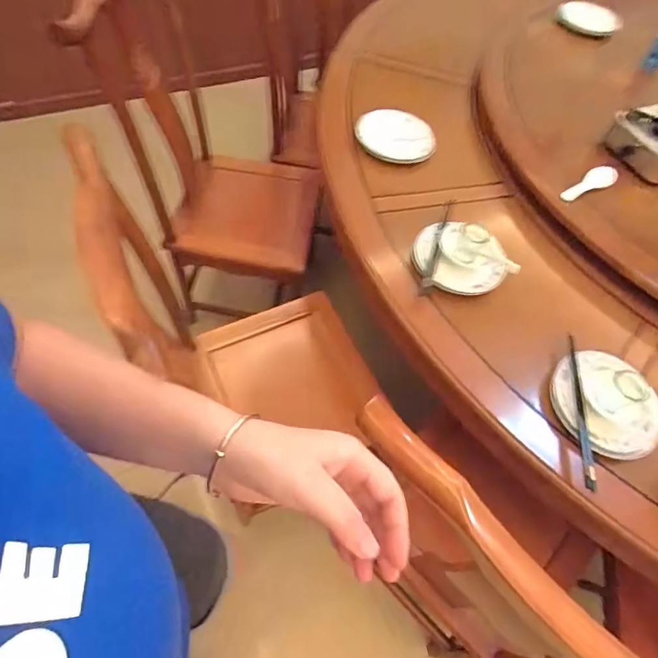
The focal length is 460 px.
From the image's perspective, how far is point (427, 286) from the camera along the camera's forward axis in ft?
2.607

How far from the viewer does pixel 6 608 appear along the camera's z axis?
16.7 cm

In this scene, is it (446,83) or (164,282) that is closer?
(164,282)

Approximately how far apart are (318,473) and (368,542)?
0.175 ft

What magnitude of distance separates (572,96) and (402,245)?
605 mm

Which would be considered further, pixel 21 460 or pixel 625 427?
pixel 625 427

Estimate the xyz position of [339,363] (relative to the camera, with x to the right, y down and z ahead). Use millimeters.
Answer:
(25, 86, 1159)

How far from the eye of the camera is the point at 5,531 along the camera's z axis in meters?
0.176

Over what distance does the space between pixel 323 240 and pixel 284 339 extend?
70.7 centimetres

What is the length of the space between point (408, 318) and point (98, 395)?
23.55 inches

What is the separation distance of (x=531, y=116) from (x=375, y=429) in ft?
3.447

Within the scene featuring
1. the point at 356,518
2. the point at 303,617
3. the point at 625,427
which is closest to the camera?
the point at 356,518

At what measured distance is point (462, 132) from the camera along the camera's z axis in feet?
3.962

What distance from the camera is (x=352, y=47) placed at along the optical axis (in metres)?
1.128

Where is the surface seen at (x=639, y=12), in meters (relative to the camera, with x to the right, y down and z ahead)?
(0.994, -1.015, 1.473)

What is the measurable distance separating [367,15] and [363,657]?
1651mm

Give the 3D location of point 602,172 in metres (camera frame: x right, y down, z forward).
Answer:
(0.526, -0.300, 0.885)

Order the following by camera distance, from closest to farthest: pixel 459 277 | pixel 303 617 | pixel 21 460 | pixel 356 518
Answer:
pixel 21 460 < pixel 356 518 < pixel 459 277 < pixel 303 617

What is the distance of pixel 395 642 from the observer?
118.0 cm

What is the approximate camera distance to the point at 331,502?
29.1 cm

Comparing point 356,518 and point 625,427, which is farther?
point 625,427

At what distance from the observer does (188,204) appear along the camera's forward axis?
1.438 meters

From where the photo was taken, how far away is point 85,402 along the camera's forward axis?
1.115 ft
